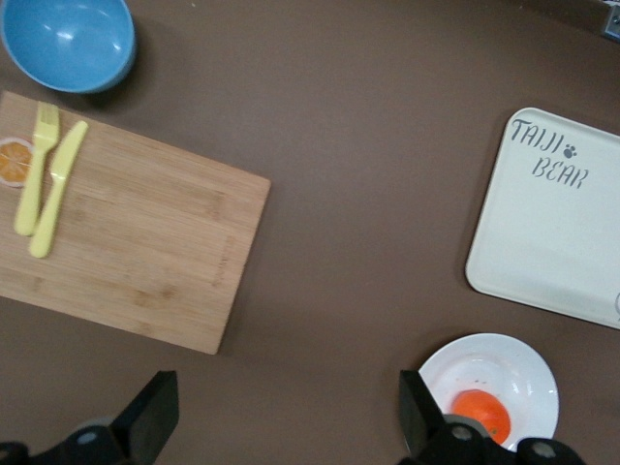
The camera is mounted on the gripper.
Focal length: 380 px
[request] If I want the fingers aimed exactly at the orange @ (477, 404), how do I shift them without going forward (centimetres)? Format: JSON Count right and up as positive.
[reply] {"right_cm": 22.9, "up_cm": -19.1}
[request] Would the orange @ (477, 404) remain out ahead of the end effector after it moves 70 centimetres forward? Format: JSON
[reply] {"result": false}
